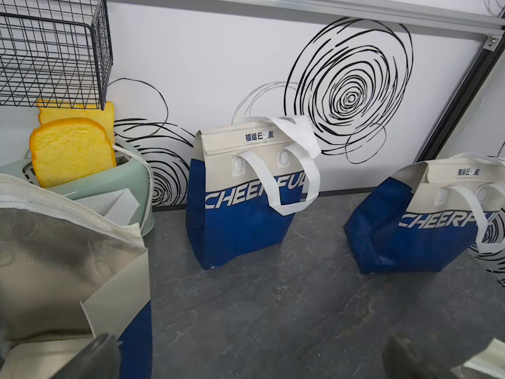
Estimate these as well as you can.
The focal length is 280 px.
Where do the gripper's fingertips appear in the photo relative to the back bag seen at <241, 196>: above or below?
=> The gripper's fingertips appear below the back bag seen at <241, 196> in the photo.
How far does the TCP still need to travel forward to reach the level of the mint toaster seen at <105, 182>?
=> Still 0.336 m.
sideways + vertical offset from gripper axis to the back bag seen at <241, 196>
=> The alignment correction needed for the back bag seen at <241, 196> in the tool frame is 0.011 m to the left and 0.134 m down.
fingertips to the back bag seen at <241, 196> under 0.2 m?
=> Nope
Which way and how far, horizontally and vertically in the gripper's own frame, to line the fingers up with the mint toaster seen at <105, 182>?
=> Move 0.226 m to the left and 0.109 m down.
